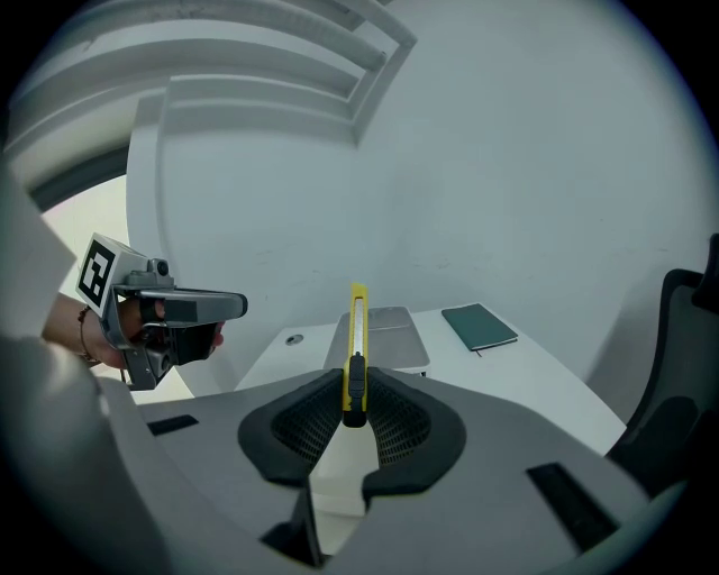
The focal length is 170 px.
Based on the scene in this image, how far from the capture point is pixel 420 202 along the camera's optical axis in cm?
67.6

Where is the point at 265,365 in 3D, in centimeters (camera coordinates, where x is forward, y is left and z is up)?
(44.0, 27.9, -24.1)

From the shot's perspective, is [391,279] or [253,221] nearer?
[253,221]

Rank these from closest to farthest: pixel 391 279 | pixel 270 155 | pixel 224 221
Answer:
pixel 224 221 → pixel 270 155 → pixel 391 279

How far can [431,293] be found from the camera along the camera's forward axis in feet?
2.54

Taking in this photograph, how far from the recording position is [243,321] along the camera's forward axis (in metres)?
0.55

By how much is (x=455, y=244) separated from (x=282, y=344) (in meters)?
0.76

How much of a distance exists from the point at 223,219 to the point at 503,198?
0.97 meters

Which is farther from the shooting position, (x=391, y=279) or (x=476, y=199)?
(x=391, y=279)

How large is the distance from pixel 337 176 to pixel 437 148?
0.48 metres

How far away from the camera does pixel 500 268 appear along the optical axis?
1.711 feet

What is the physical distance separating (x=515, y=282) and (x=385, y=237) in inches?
24.39

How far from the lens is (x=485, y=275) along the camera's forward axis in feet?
1.87

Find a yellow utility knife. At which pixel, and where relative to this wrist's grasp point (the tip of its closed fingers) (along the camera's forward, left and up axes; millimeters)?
(356, 328), offset (16, -5, 21)

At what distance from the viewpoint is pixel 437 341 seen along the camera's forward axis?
0.43 metres

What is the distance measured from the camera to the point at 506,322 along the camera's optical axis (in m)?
0.42

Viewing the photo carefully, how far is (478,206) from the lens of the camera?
1.691ft

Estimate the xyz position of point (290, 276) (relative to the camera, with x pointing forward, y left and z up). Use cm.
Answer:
(66.5, 28.3, 3.1)
